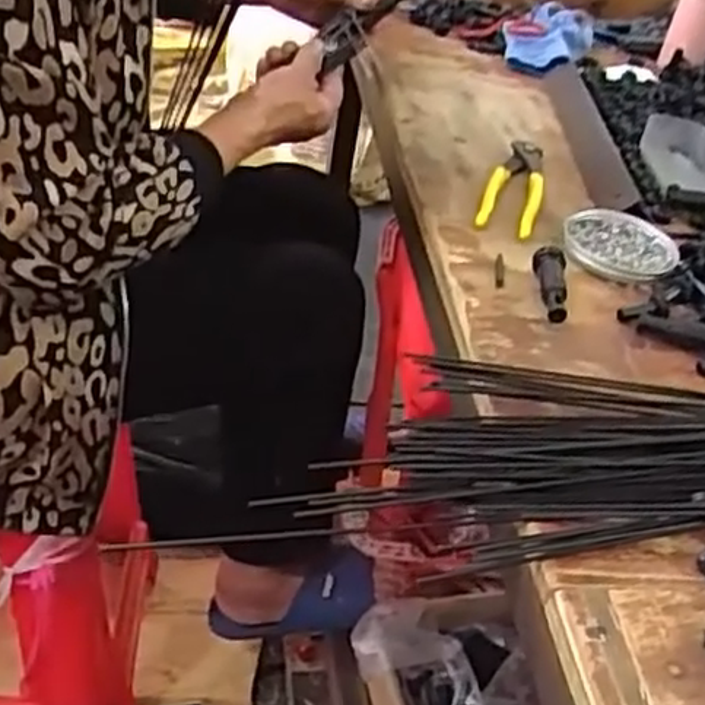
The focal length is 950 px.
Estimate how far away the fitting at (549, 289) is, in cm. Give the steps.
Edges: (548, 245), (551, 323)
True size: about 5.5 cm
Size in pixels = sqrt((551 - 548)^2 + (323 - 245)^2) = 78 px
Distance from the camera = focal length * true size / size in pixels = 950 * 5.5 / 78 = 67.0 cm
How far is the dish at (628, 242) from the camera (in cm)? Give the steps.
Edges: (563, 234), (679, 260)
True size: about 9.4 cm
Size in pixels = sqrt((679 - 563)^2 + (260 - 234)^2) = 119 px
Distance from the camera = focal length * true size / size in pixels = 950 * 9.4 / 119 = 75.0 cm
